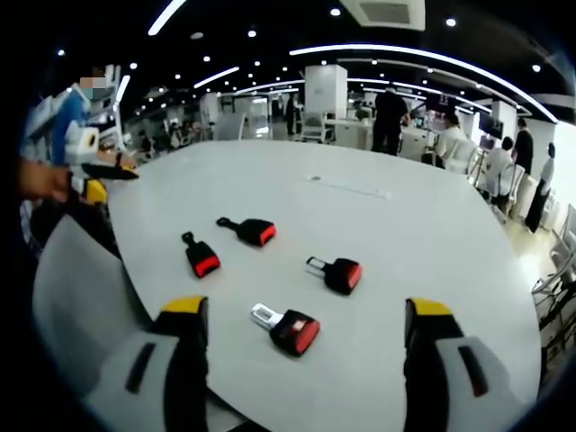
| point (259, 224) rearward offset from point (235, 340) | 16.6 cm |
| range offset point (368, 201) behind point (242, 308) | 26.3 cm |
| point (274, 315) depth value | 23.3 cm |
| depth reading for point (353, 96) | 484.6 cm |
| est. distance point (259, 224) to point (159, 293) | 23.6 cm |
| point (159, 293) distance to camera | 24.8 cm |
